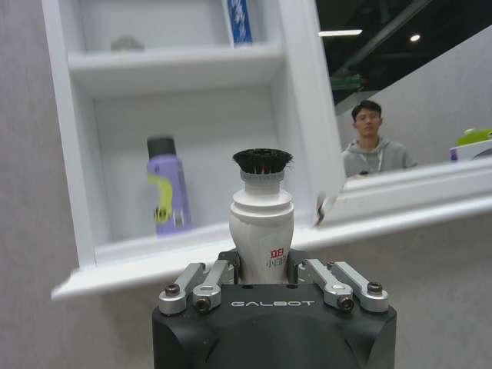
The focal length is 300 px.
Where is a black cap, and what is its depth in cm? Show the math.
Position in the image: (161, 145)
Endpoints: (147, 148), (174, 144)
Size in the image = sqrt((174 - 147)^2 + (148 - 144)^2) = 27 px
Physical size ≈ 3.2 cm
Distance = focal length * physical size / size in the image = 300 * 3.2 / 27 = 35.6 cm
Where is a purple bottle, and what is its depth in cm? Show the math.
Position in the image: (164, 168)
Endpoints: (160, 136), (174, 232)
Size in the image = sqrt((174 - 160)^2 + (232 - 136)^2) = 97 px
Physical size ≈ 11.8 cm
Distance = focal length * physical size / size in the image = 300 * 11.8 / 97 = 36.5 cm
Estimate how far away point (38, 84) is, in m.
0.416
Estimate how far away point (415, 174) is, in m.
0.404
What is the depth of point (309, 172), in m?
0.367
